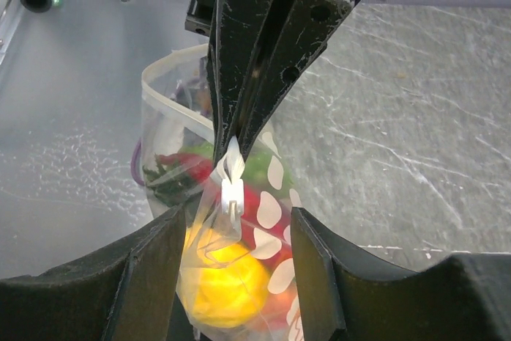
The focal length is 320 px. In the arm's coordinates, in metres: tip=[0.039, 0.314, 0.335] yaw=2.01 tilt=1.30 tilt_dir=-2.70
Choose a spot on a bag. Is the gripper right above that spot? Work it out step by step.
Bag: pixel (235, 287)
Spot straight below the gripper: (239, 220)
Gap right in the picture ≈ -0.008 m
Gap up in the picture ≈ -0.025 m
Picture right, in the arm's axes = (cos(yaw), sin(yaw)) = (cos(2.01), sin(2.01)) = (-0.425, 0.905)
Picture up, in the arm's axes = (-sin(yaw), cos(yaw)) = (-0.905, -0.425)
Move = gap right × picture right + gap up × picture up = -0.008 × (-0.425, 0.905) + (-0.025) × (-0.905, -0.425) = (0.026, 0.003) m
Goal = tip + move = (0.039, 0.314) + (0.026, 0.003) = (0.065, 0.317) m
Distance to move = √(0.026² + 0.003²) = 0.026 m
Lined up (within 0.02 m)? 0.026 ≥ 0.02, so no
